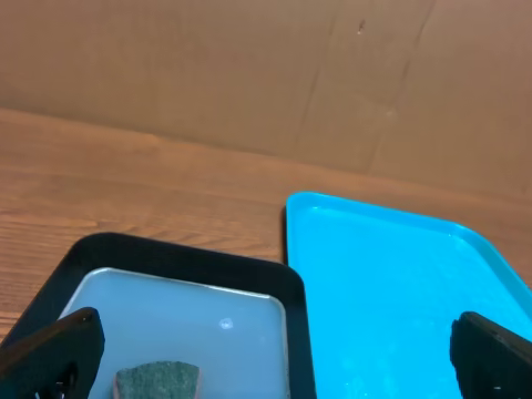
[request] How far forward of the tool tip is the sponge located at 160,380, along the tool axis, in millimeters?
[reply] 77
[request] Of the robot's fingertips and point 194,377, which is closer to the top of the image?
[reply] the robot's fingertips
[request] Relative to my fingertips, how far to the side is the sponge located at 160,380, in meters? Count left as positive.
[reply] 0.071
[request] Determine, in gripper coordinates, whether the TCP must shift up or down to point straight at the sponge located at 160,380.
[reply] down
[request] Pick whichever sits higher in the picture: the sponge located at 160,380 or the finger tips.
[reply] the finger tips
